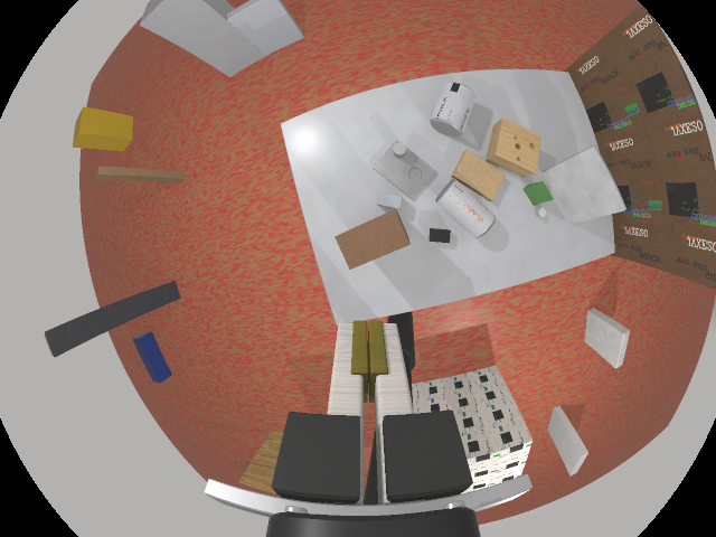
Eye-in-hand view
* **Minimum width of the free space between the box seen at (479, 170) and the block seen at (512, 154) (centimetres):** 0.8 cm
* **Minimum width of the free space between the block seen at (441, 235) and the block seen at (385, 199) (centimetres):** 7.7 cm
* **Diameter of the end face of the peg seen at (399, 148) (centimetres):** 2.7 cm
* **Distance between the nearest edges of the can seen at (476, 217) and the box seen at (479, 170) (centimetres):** 0.9 cm
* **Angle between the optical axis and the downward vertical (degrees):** 16°
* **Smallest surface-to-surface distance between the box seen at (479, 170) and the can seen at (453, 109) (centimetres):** 3.2 cm
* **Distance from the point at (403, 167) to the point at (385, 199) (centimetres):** 9.1 cm
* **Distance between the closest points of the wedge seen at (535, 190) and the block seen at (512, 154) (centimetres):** 2.1 cm
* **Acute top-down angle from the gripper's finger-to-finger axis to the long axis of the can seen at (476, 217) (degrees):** 37°
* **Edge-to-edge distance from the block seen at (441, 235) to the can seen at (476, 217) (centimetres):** 2.5 cm
